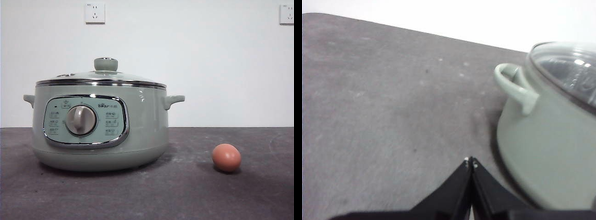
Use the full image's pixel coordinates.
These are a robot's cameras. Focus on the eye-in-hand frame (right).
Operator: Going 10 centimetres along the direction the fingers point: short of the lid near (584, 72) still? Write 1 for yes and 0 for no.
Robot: 1
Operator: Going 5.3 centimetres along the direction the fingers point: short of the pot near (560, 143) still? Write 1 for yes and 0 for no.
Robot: 1
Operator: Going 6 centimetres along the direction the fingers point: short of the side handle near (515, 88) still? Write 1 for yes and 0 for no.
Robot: 1
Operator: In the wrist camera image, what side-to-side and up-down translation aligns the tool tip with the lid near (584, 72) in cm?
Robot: 17 centimetres right; 1 centimetre up
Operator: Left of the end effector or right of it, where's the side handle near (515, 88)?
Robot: right
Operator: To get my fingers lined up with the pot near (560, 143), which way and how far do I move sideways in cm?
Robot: 8 centimetres right
